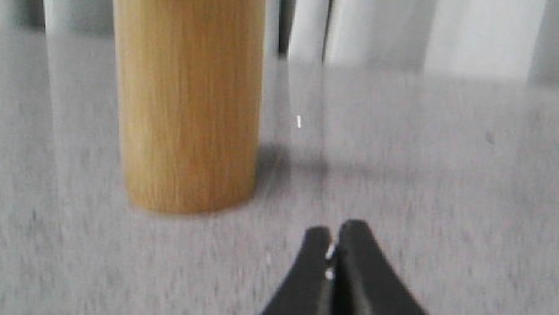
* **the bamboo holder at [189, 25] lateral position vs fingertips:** Left: 8 cm
